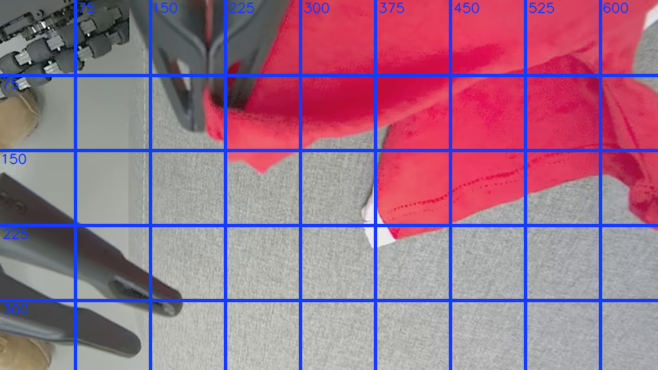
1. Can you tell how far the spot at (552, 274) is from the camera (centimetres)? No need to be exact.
It's 28 cm away.
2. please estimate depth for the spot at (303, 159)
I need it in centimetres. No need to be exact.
I'd say 25 cm.
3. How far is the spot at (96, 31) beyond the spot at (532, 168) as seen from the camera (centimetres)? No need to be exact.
I'd say 15 cm.
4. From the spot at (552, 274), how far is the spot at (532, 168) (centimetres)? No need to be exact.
Estimated: 8 cm.
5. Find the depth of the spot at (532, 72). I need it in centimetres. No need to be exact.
The camera is 21 cm from the spot at (532, 72).
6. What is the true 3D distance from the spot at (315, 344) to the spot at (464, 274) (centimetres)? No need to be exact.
11 cm
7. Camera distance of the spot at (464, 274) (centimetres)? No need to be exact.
Roughly 28 cm from the viewpoint.
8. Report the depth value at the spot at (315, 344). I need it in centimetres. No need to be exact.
Depth: 32 cm.
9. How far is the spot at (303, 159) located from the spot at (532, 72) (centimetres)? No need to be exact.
They're about 11 cm apart.
